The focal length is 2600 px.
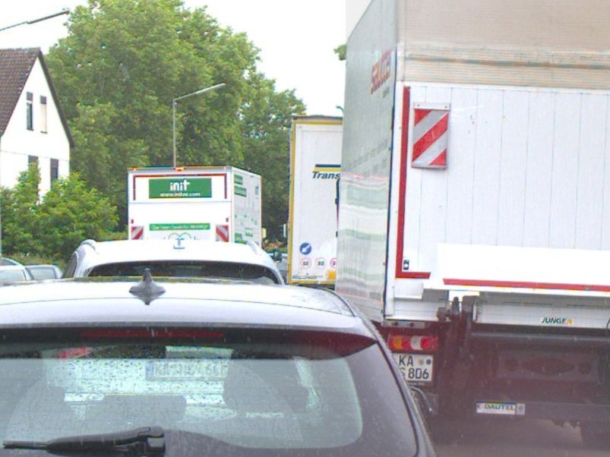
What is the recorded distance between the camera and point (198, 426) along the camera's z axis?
6.18 meters

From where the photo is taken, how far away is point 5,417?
638 centimetres

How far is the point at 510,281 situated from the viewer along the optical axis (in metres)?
19.0

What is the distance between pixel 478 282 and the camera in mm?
19007

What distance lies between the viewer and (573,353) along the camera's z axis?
22059 millimetres

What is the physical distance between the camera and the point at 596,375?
63.9 feet
